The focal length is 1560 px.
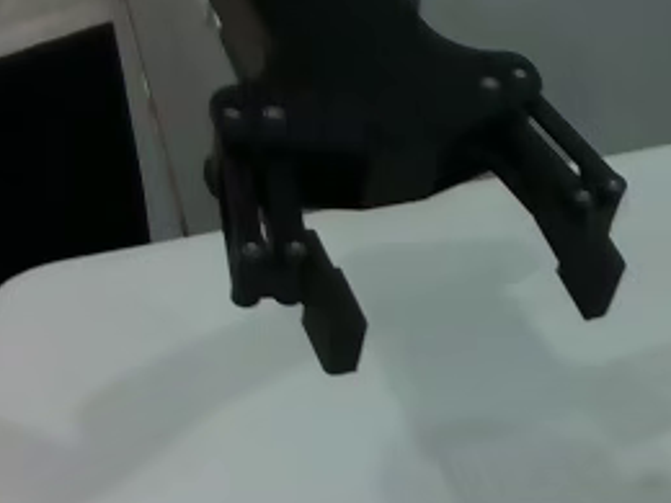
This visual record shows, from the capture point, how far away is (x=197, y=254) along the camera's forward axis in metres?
0.753

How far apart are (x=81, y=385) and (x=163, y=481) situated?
0.321ft

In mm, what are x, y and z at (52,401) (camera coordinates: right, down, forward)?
(-108, 58, 621)

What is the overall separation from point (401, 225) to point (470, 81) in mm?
360

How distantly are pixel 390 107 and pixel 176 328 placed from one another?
31.3cm

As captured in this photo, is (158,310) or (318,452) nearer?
(318,452)

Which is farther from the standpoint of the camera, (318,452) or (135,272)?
(135,272)

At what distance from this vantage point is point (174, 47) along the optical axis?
180.4 centimetres

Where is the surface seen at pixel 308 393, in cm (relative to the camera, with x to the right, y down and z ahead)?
(-1.0, 5.4, 59.3)

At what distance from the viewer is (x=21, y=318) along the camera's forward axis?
708mm

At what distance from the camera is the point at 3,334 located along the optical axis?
0.695 meters

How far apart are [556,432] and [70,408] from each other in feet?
0.633

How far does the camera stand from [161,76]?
1.817 m

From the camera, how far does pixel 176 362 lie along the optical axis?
0.637 metres

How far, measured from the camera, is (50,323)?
69.6cm

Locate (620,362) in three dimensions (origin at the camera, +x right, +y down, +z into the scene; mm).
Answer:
(106, 41, 574)

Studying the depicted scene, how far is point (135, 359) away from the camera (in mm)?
647

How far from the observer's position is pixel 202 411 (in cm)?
59.3

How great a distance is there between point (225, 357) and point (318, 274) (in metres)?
0.280

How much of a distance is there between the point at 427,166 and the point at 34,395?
0.296m
